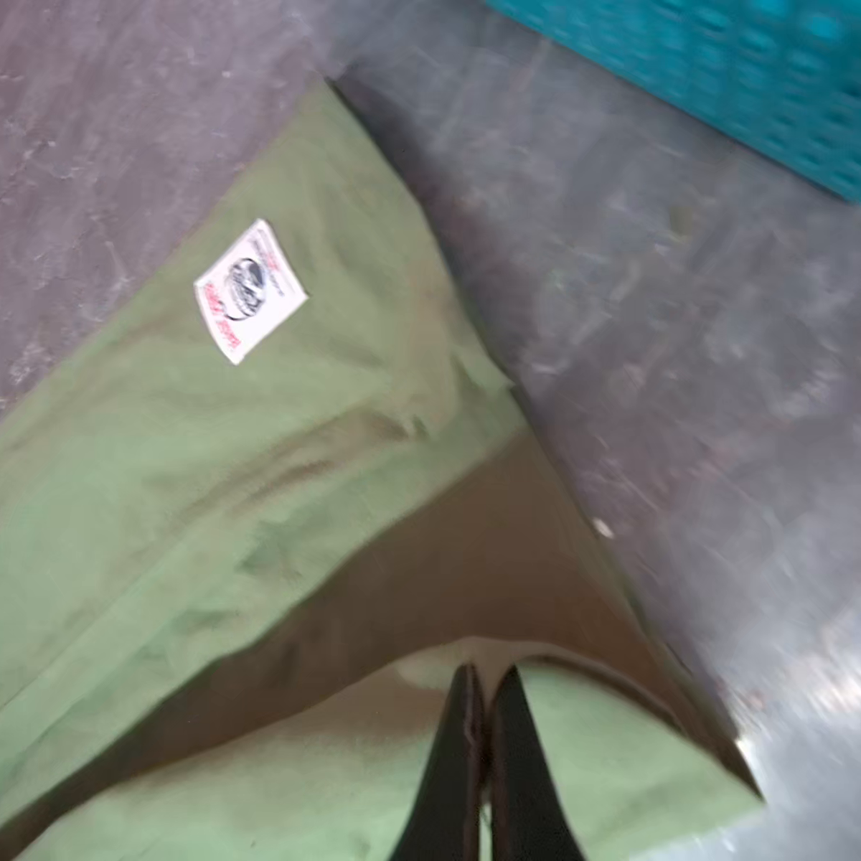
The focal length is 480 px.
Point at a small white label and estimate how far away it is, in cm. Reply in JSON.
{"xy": [249, 291], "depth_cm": 18.9}
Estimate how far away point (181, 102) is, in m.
0.224
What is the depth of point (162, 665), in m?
0.200
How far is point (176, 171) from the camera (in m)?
0.224
